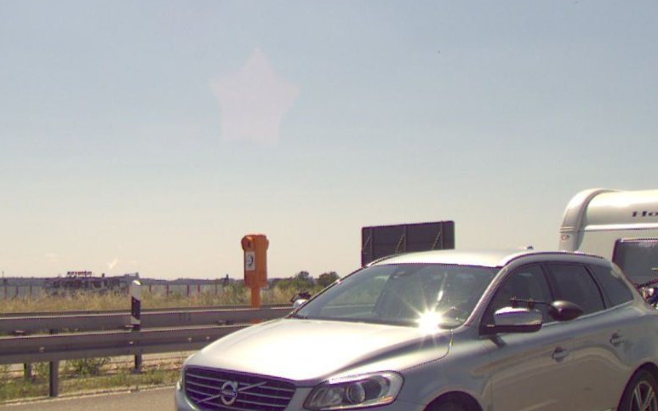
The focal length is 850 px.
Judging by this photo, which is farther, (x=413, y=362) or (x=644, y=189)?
(x=644, y=189)

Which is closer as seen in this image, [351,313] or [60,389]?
[351,313]

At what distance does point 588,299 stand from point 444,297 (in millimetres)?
1694

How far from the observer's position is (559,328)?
20.0ft

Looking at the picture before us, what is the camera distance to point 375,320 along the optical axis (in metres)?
5.77

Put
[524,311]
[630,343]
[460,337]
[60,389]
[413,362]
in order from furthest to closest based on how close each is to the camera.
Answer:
1. [60,389]
2. [630,343]
3. [524,311]
4. [460,337]
5. [413,362]

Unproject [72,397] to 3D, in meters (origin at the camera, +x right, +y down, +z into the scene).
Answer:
(-2.89, 2.09, 9.12)

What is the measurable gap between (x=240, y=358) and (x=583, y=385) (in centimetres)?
240

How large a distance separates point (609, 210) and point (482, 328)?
18.5 feet

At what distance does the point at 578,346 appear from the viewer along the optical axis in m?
6.18

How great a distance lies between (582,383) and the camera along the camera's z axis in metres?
6.19

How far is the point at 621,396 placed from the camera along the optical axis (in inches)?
264

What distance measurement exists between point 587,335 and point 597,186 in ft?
16.8

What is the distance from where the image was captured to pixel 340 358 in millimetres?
5117

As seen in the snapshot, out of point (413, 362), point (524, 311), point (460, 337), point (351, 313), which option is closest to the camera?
point (413, 362)

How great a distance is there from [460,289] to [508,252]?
68cm

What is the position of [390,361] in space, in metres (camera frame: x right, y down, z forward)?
(0.34, 0.86, 4.94)

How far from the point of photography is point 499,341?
5460mm

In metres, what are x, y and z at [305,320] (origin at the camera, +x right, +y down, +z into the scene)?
(-0.18, 0.79, 6.08)

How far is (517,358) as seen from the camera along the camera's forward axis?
5.59m

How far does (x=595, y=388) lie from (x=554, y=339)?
2.35 feet

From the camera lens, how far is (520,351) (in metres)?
5.50

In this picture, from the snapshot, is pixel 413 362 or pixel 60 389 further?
pixel 60 389
